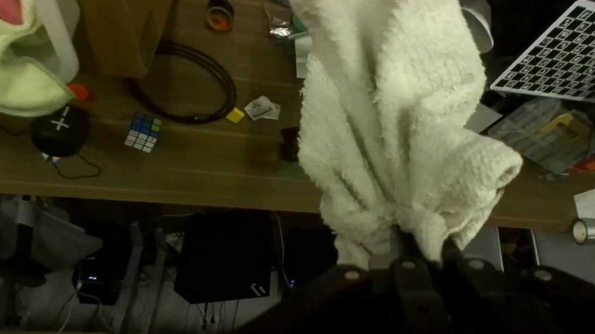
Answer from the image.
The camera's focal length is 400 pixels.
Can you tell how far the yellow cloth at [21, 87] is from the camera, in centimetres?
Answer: 37.9
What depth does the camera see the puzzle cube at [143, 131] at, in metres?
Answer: 0.892
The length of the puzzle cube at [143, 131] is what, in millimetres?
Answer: 83
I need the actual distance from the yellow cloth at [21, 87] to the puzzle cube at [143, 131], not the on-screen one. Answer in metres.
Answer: 0.534
